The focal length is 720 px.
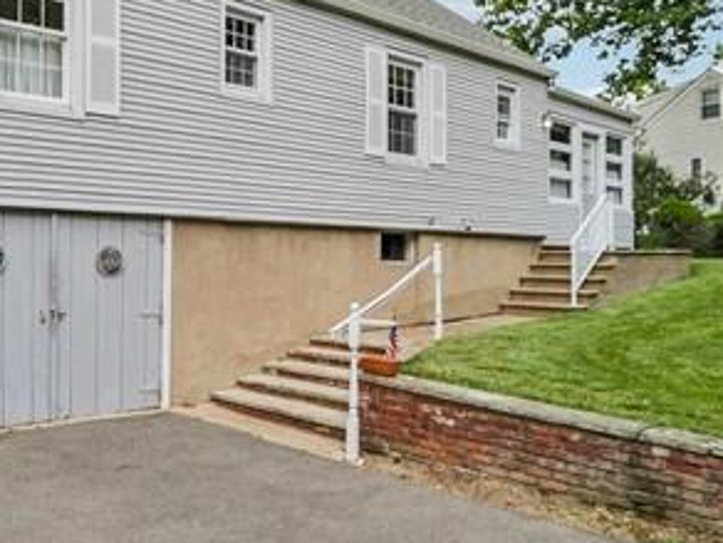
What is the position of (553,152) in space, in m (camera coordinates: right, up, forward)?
(3.71, 2.46, 15.38)

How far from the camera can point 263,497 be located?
220 inches

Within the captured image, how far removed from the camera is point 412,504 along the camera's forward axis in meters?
5.60

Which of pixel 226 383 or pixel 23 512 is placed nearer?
pixel 23 512

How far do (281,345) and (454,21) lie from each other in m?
8.23

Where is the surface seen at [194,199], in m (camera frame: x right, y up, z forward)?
(-2.02, 0.86, 8.38)

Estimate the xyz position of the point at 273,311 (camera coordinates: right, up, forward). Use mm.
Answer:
(-1202, -499, 9498)

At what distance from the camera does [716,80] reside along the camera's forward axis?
31.4 m

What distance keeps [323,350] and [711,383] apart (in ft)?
14.0

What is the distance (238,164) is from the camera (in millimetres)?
8910

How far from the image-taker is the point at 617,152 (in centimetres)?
1781

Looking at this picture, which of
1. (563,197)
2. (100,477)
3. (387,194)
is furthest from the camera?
(563,197)

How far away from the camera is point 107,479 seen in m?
5.68

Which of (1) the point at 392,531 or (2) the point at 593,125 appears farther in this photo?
(2) the point at 593,125

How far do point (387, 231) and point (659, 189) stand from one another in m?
18.5

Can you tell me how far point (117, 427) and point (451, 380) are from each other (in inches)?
133

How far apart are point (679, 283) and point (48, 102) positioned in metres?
9.30

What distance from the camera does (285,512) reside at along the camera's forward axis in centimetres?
531

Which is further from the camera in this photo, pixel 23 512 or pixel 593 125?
pixel 593 125

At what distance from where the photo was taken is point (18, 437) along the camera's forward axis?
661 cm

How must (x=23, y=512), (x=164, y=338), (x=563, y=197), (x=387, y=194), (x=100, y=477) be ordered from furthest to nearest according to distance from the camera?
(x=563, y=197), (x=387, y=194), (x=164, y=338), (x=100, y=477), (x=23, y=512)

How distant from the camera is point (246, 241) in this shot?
9148 mm

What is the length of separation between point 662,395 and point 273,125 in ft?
17.8
